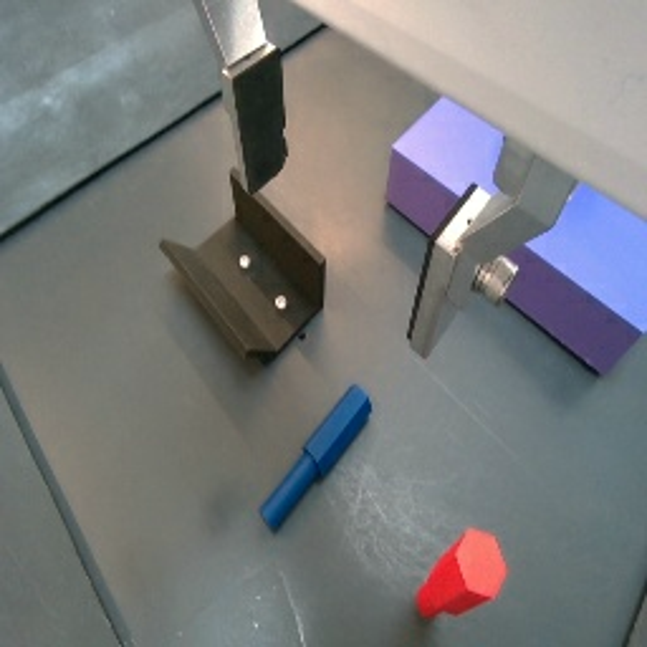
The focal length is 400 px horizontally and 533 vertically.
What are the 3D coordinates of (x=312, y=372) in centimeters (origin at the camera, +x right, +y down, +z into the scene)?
(-0.4, 3.1, 33.0)

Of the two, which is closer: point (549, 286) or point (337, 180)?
point (549, 286)

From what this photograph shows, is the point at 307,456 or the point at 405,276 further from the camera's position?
the point at 405,276

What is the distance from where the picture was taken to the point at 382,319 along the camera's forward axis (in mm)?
353

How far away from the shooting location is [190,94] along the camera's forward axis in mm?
474

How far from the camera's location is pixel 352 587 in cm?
26.0

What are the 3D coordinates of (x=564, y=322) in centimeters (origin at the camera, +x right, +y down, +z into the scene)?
(20.7, -0.1, 32.6)

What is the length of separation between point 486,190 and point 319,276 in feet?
0.526

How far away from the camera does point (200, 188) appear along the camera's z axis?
0.426 metres

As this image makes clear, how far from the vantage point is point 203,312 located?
0.356 meters

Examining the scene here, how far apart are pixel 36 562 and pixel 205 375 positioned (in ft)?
0.469

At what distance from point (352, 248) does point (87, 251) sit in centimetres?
26.2

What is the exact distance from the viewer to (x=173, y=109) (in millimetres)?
465

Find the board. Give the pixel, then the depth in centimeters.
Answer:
(458, 173), 35.7 centimeters

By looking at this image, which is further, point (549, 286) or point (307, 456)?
point (549, 286)

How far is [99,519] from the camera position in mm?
278

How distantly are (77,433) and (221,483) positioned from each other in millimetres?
120

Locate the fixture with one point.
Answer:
[248,284]

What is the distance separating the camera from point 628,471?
29.5 centimetres
